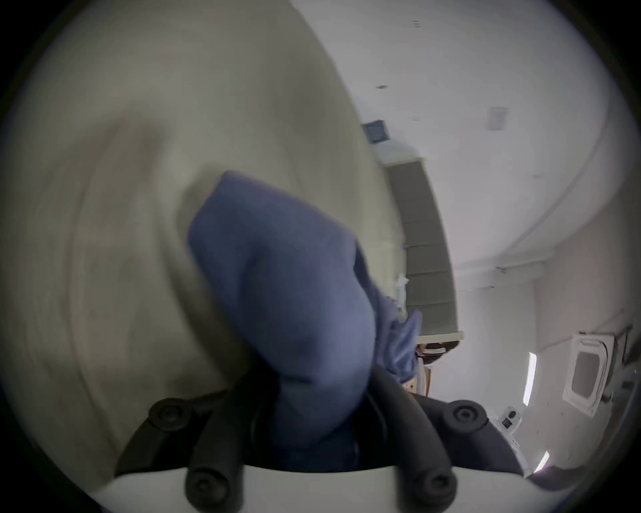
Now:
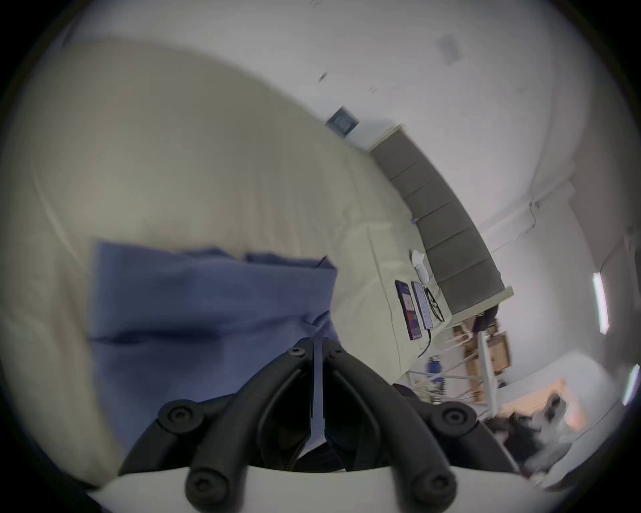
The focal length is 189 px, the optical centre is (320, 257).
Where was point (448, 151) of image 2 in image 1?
[449, 195]
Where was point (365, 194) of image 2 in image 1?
[384, 213]
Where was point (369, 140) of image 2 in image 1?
[389, 157]
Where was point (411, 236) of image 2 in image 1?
[401, 260]
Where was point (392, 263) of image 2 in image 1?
[389, 282]
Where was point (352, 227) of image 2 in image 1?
[379, 244]
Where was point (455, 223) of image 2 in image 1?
[437, 262]
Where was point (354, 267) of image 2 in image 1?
[378, 282]
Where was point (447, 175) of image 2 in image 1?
[437, 213]
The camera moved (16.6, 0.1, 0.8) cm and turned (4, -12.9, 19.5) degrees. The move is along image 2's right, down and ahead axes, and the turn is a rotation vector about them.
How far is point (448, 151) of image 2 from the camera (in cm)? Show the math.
Match in image 1: (449, 195)
Lens distortion: too large to triangulate
Depth by eye ~ 130.9 cm
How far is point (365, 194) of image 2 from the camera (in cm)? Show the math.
Match in image 1: (384, 213)
Lens distortion: small
Without the rotation = (384, 213) rotated by (-4, 12.9, -19.5) degrees = (415, 195)
Parallax in x = 415 - 365 = 50 px
Pixels from centre = 415 - 320 = 95 px
Depth = (focal length * move right - pixels from centre * move ahead) / parallax = (189 * 16.6 - 95 * 0.8) / 50 = (3137.4 - 76) / 50 = 3061.4 / 50 = 61.2 cm
